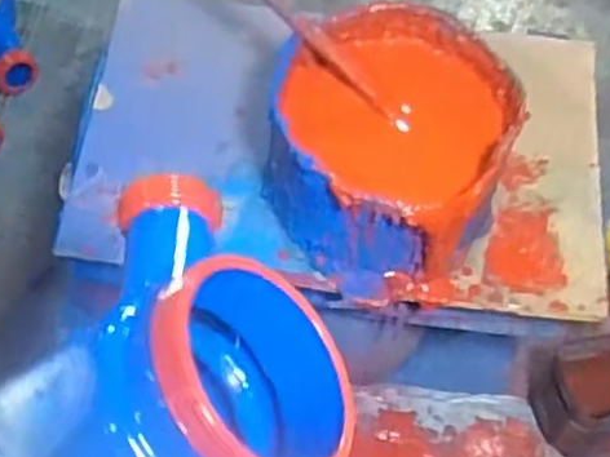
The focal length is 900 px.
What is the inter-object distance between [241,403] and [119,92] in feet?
1.30

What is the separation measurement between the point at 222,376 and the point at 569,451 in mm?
503

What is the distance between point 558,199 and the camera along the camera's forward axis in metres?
0.66

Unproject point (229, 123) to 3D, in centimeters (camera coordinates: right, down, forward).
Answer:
(-5.6, -7.7, 67.9)

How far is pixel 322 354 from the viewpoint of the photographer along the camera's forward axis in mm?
328

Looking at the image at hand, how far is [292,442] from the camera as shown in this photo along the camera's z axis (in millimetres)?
330

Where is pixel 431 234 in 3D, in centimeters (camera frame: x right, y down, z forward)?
(7.9, 0.4, 56.8)

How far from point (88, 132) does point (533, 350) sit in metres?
0.45

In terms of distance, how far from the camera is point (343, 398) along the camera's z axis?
0.32 m

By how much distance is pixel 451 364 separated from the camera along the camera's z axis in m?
0.85

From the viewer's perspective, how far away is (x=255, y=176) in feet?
2.15

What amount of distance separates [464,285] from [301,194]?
12.8 centimetres

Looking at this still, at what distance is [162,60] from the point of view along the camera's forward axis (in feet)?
2.31

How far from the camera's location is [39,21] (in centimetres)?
105.8

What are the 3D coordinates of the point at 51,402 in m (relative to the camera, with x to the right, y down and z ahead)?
(-0.077, 0.053, 0.271)

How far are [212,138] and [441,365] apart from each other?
334 millimetres

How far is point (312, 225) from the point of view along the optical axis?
600 millimetres

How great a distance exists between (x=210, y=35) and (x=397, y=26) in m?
0.16
